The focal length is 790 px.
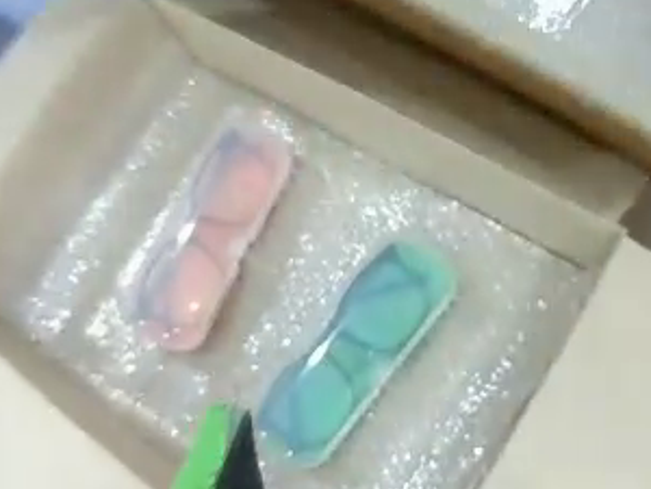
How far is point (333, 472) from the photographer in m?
0.482

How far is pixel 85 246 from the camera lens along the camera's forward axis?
0.570 metres

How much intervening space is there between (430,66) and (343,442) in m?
0.255

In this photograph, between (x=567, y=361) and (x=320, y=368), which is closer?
(x=567, y=361)

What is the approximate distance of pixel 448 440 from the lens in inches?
18.54

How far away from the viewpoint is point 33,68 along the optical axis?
496mm

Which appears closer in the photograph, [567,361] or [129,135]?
[567,361]

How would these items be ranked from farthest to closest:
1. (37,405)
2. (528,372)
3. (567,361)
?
(528,372)
(37,405)
(567,361)

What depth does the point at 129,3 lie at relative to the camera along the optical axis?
1.633 feet

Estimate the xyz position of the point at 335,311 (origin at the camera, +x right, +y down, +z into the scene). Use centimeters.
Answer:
(0.6, 4.3, 50.9)

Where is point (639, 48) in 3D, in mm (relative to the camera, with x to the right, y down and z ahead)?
(214, -135, 501)

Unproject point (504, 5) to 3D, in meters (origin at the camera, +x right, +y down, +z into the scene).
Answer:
(0.125, -0.170, 0.533)

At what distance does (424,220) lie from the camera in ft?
1.680

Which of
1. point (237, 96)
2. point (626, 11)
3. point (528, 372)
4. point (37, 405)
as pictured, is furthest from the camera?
point (237, 96)

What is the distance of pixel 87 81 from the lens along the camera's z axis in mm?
504

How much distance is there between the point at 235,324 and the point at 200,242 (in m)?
0.065

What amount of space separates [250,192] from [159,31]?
0.131m

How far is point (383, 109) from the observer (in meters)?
0.449

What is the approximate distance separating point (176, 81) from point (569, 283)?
0.323 meters

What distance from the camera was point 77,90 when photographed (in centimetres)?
49.9

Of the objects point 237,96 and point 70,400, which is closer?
point 70,400

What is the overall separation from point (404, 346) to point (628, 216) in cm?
17.0

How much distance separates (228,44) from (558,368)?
0.293 metres
